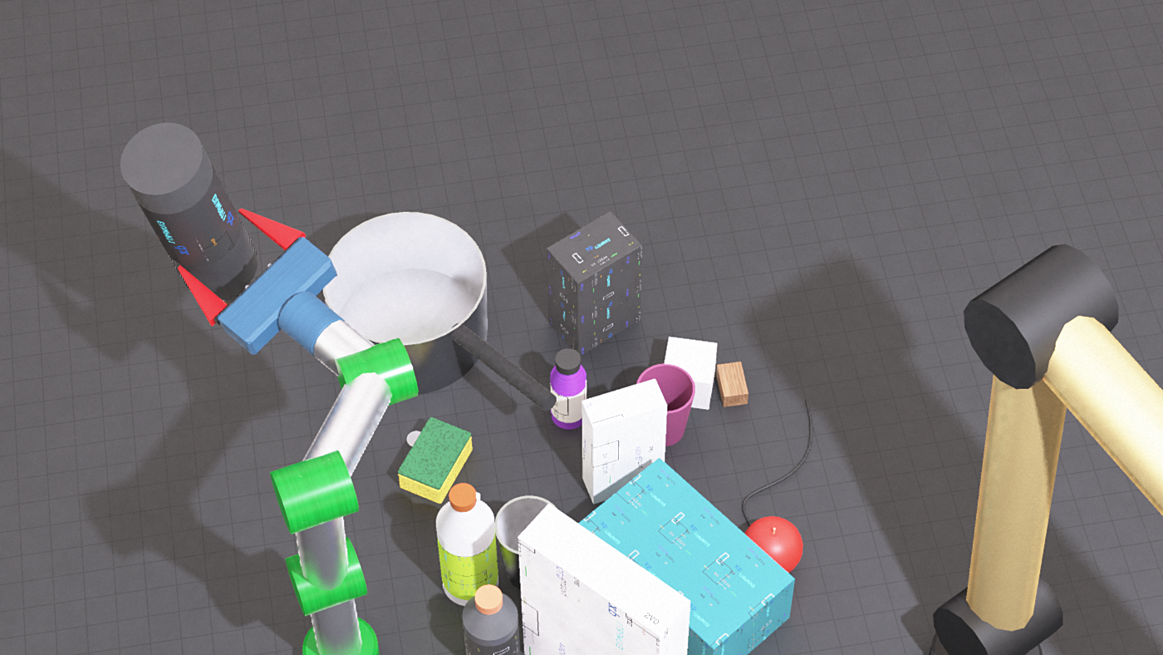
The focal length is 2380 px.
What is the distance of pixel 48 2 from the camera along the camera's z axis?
331.6 centimetres

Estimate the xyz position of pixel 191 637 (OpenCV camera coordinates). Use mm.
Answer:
(-451, 359, 2756)

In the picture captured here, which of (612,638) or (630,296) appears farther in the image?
(630,296)

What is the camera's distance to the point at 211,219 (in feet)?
8.337

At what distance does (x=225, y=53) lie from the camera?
326.2cm

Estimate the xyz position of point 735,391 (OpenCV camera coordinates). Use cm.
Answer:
(18.9, 7.8, 291.7)

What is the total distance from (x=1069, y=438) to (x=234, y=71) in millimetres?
1219

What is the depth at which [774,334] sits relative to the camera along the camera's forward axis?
2993 millimetres

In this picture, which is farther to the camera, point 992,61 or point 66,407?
point 992,61

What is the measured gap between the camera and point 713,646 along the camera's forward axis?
2.641 m

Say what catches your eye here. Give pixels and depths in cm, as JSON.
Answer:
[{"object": "bottle", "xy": [466, 544], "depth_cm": 266.2}]

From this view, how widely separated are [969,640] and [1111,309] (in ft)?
1.768

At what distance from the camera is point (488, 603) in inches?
103.08

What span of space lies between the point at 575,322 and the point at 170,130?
2.063 feet

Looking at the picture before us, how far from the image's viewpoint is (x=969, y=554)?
2813 mm

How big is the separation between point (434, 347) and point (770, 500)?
1.453ft

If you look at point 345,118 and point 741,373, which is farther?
point 345,118

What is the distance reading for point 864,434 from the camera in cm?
290.9
